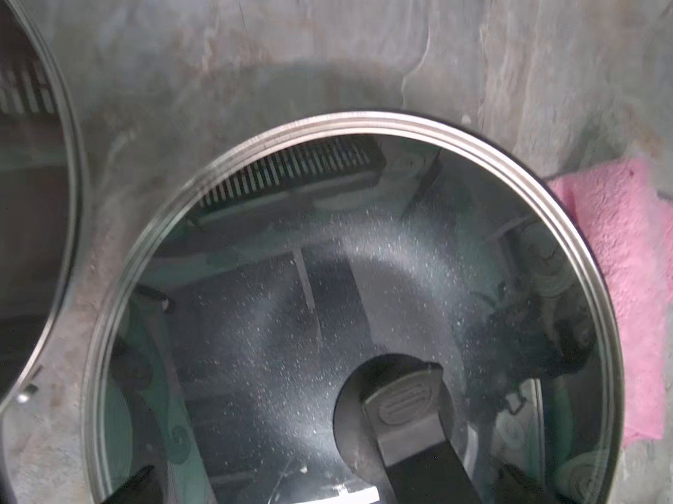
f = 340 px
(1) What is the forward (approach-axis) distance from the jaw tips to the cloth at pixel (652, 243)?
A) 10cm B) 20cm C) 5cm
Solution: B)
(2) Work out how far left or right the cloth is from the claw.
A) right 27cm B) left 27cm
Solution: A)
